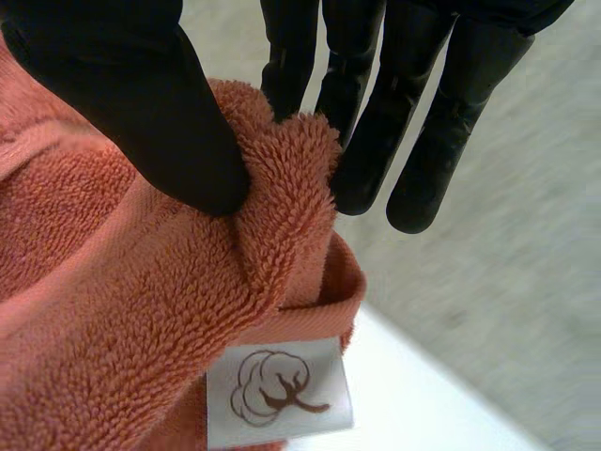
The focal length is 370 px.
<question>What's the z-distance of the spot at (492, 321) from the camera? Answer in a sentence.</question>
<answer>I'd say 51.3 centimetres.</answer>
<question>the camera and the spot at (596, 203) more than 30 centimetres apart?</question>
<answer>Yes.</answer>
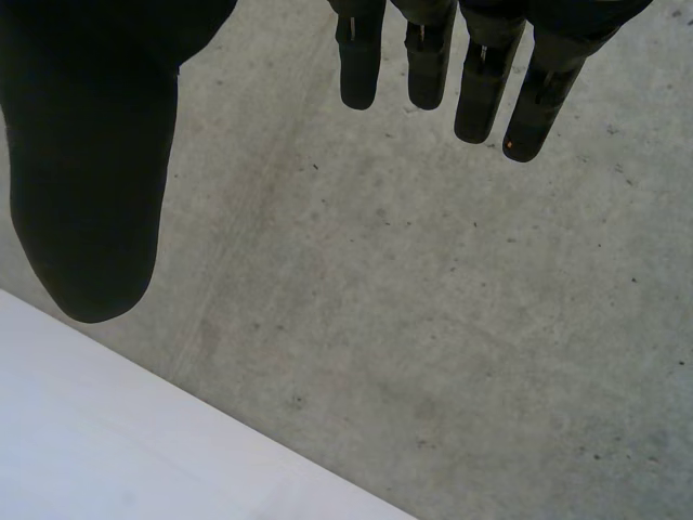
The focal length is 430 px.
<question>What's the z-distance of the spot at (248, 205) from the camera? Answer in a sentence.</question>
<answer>I'd say 69.8 centimetres.</answer>
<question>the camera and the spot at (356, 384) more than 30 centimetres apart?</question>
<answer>Yes.</answer>
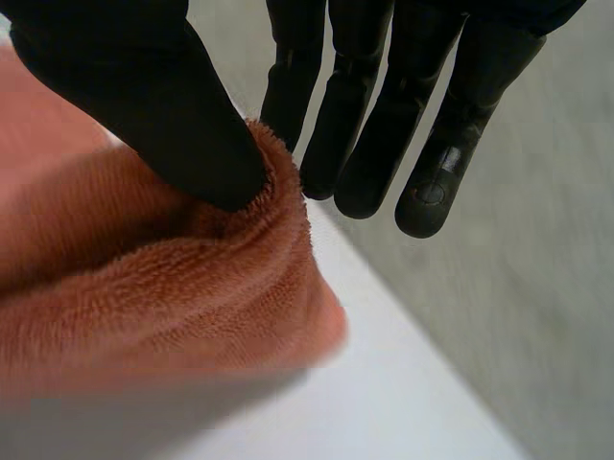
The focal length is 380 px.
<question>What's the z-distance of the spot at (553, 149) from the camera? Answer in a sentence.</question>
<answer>I'd say 52.4 centimetres.</answer>
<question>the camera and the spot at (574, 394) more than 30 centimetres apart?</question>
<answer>Yes.</answer>
